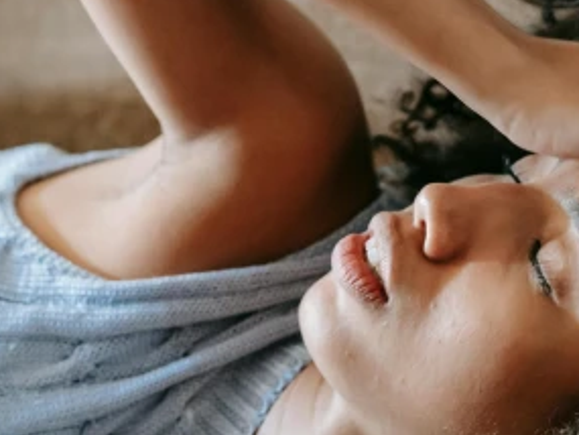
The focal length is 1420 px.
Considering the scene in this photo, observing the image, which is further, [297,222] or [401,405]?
[297,222]

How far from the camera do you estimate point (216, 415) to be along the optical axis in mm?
1082

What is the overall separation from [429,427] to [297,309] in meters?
0.19

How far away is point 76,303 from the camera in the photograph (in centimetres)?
106

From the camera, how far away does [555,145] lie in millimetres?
904

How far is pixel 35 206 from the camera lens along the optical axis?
1144mm

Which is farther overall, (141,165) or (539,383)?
(141,165)

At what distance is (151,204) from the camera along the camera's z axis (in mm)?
1071

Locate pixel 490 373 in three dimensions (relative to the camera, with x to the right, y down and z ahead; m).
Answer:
(0.12, 0.10, 0.90)

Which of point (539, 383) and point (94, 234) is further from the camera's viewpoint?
point (94, 234)

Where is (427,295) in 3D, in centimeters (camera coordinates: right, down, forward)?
(9, 5, 91)

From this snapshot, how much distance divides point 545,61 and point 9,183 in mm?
455

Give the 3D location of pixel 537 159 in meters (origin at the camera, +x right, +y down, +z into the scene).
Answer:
(0.17, -0.04, 1.02)

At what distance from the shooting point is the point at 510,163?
106 cm

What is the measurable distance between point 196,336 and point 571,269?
1.00 feet

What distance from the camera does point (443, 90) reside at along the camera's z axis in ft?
4.01

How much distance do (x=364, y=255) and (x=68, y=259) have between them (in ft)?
0.86

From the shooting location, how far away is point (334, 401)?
3.30 ft

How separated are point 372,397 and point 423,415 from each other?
0.11 ft

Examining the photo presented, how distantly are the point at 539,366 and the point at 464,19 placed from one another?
22 cm

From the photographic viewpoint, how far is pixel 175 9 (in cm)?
101
